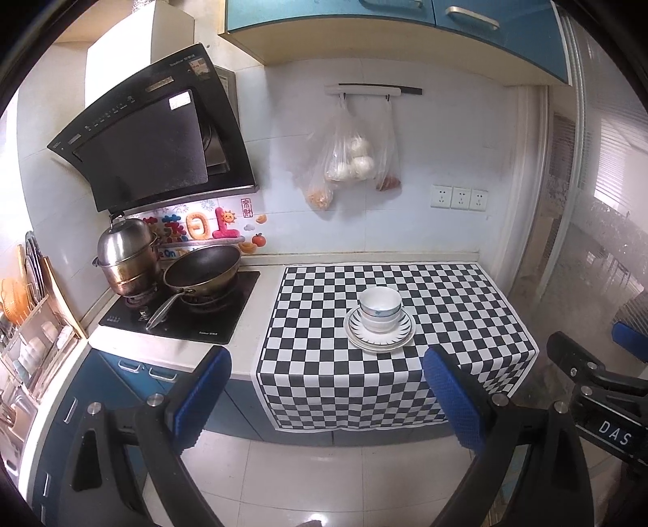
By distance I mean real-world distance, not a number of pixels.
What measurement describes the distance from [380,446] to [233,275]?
1.079 meters

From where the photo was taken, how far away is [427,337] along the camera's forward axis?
0.673 metres

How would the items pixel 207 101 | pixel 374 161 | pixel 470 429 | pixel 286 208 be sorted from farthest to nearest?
pixel 286 208 → pixel 374 161 → pixel 207 101 → pixel 470 429

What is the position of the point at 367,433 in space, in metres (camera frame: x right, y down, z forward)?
(0.168, 0.662, 0.867)

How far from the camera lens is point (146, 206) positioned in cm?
78.7

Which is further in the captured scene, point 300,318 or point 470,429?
point 300,318

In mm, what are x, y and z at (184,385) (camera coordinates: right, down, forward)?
(-58, 45, 81)

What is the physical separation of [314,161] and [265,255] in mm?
467

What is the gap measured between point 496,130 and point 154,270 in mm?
1516

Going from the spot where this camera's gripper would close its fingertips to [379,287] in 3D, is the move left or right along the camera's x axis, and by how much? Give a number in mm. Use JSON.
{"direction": "right", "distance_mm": 151}

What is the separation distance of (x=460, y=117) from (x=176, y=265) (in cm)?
122.7

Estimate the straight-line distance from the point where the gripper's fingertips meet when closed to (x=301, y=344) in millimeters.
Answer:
581

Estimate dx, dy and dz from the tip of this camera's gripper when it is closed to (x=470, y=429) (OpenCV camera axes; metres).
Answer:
(0.053, 0.022, -0.064)

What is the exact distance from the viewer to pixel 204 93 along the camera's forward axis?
0.479 metres

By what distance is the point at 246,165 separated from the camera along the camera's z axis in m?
0.744

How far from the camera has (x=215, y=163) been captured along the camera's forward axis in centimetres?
75.5

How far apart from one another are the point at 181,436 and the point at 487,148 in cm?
111.0

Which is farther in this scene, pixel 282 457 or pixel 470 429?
pixel 282 457

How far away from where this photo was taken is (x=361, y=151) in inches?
27.80

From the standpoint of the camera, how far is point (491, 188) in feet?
2.696

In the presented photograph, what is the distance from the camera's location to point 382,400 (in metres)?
0.629

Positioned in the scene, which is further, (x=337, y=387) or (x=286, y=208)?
(x=286, y=208)

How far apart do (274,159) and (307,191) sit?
0.574ft

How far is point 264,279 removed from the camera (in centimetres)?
97.0

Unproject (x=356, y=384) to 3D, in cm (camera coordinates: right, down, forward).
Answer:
(7.6, 28.3, 59.2)

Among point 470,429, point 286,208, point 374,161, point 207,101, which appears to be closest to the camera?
point 470,429

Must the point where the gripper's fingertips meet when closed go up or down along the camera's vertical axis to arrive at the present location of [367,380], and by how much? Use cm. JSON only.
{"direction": "down", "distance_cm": 23.6}
